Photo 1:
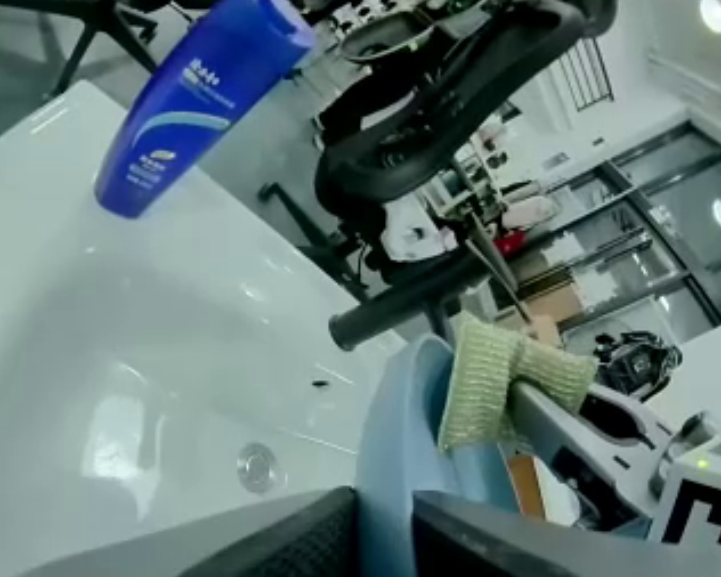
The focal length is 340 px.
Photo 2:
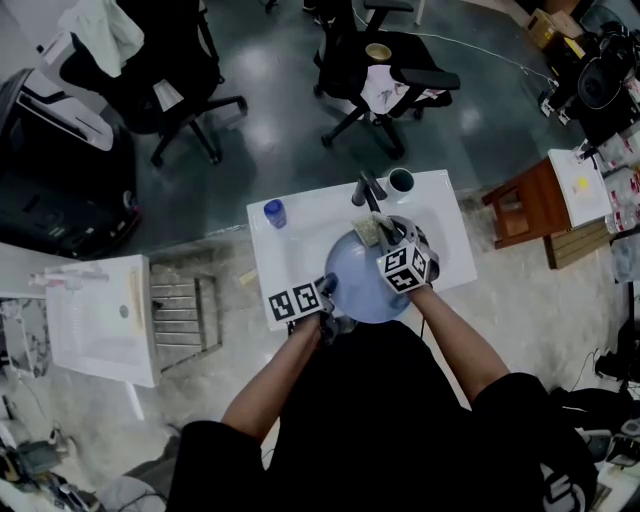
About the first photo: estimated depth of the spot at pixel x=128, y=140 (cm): 18.2
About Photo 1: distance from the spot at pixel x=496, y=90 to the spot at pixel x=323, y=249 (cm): 69.8
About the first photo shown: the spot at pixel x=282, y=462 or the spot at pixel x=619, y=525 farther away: spot at pixel x=282, y=462
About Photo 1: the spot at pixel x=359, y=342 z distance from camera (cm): 38.6
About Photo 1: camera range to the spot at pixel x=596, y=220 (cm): 424.4
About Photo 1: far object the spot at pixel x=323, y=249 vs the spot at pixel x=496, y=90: spot at pixel x=323, y=249
